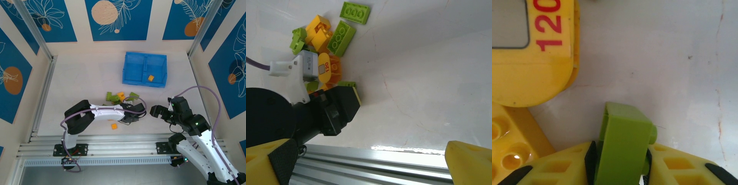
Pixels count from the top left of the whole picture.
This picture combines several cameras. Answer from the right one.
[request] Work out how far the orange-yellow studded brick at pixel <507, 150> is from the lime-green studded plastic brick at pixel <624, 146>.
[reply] 5.3 centimeters.
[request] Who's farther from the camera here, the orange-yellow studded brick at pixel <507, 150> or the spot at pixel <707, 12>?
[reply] The spot at pixel <707, 12>.
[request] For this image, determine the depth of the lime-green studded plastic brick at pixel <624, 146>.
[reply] 6.3 centimeters.
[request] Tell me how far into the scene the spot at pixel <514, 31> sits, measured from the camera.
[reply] 5.1 centimeters.
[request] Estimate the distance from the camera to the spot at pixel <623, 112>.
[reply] 6.9 centimeters.
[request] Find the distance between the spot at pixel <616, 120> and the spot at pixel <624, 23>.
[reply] 5.7 centimeters.
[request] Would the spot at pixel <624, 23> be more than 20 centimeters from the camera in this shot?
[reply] Nope.
